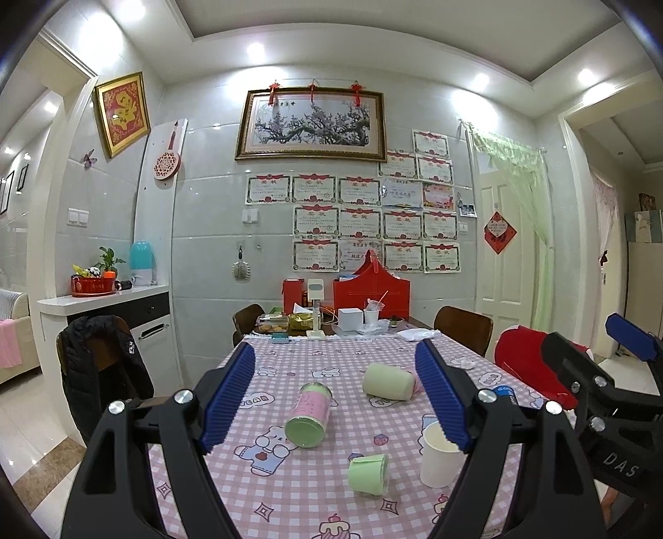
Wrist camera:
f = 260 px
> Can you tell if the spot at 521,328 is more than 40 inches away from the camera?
no
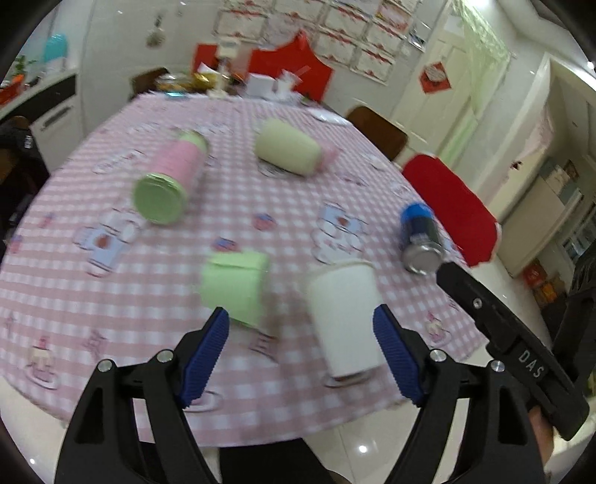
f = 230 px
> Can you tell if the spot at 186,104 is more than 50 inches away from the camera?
no
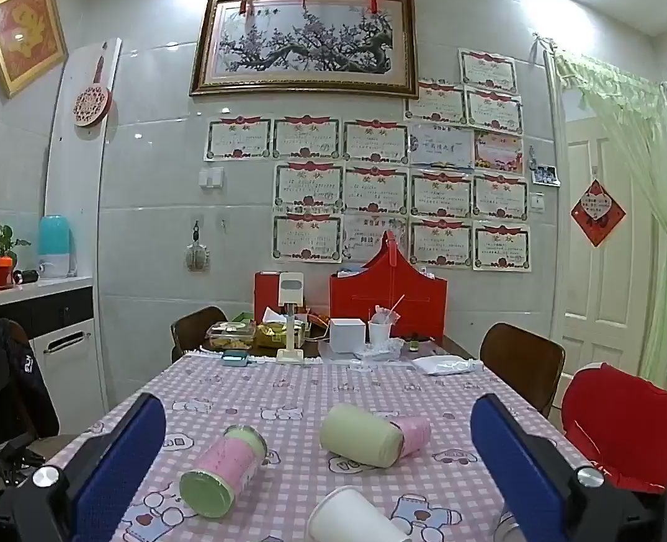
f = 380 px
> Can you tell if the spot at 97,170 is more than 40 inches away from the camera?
yes
